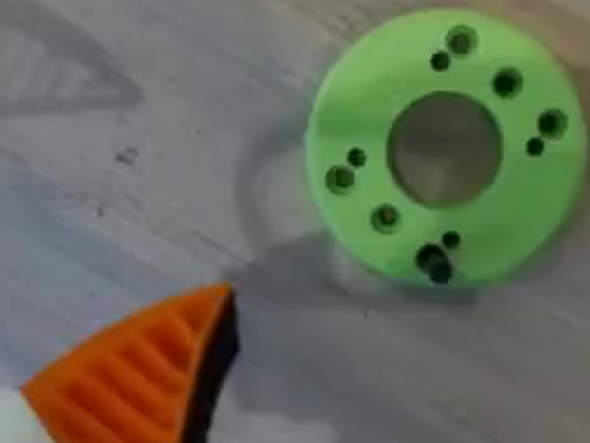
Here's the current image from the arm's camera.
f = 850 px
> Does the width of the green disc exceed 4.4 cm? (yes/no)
Yes
